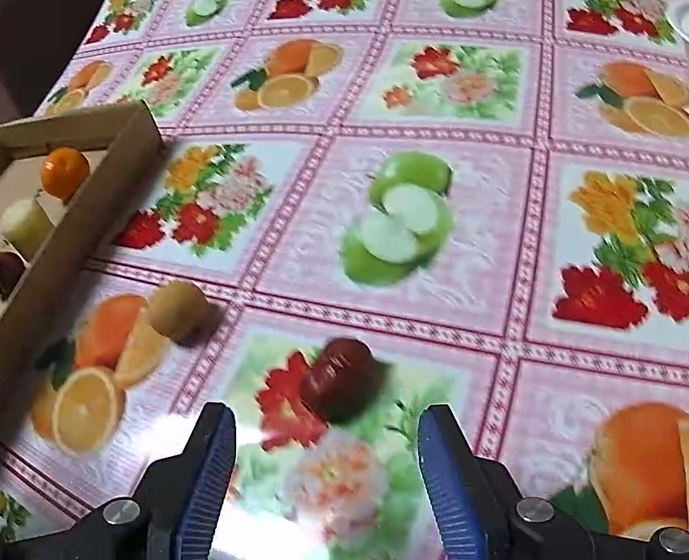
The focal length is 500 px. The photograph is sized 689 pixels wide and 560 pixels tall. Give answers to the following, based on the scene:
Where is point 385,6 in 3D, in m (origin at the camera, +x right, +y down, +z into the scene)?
(0.034, -0.218, 0.358)

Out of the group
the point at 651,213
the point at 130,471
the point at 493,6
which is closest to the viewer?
the point at 130,471

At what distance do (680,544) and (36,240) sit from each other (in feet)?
1.10

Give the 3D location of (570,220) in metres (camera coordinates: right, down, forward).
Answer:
(0.105, -0.028, 0.215)

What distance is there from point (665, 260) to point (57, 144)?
432 millimetres

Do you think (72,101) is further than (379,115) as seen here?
Yes

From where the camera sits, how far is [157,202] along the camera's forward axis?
0.29 metres

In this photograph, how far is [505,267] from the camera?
20.8 centimetres

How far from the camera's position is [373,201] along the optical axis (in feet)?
0.82

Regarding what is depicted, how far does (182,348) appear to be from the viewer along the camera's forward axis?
0.722ft

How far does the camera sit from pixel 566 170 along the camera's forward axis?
0.23 m

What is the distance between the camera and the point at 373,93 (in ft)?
1.01

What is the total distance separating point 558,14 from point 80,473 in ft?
1.37

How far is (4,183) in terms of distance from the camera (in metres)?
0.36

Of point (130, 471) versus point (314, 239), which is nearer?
point (130, 471)

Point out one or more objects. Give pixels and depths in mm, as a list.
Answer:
- cardboard tray (67, 265): 258 mm
- fruit-printed tablecloth (473, 95): 284 mm
- red date (339, 371): 178 mm

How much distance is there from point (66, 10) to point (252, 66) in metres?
1.22

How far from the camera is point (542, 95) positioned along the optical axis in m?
0.27
